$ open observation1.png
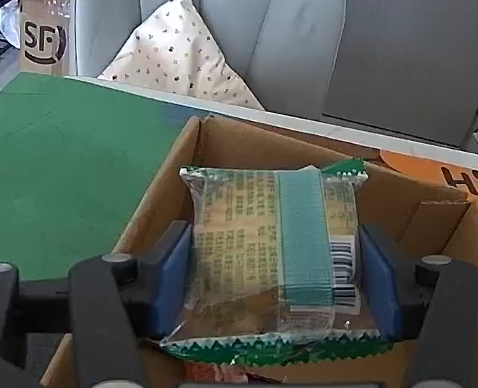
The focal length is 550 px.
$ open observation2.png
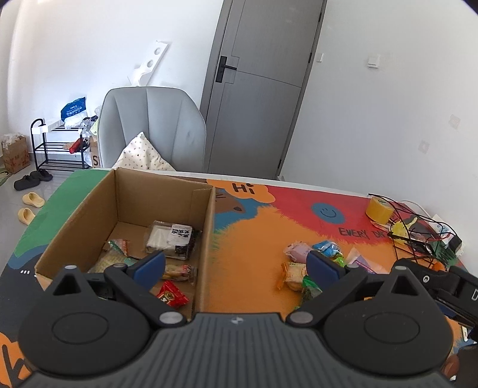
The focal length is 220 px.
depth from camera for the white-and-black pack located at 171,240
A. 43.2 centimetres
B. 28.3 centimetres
B
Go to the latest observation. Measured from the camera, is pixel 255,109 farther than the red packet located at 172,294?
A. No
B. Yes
B
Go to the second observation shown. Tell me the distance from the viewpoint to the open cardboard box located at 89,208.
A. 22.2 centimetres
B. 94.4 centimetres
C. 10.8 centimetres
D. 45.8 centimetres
A
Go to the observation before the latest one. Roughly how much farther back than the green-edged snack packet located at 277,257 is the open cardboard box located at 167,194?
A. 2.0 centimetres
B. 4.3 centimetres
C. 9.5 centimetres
C
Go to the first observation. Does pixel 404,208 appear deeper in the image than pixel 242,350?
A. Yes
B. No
A
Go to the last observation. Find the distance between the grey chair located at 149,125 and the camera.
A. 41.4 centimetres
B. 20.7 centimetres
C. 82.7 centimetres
C
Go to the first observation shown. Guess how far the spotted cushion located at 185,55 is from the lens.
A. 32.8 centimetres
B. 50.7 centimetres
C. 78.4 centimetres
C
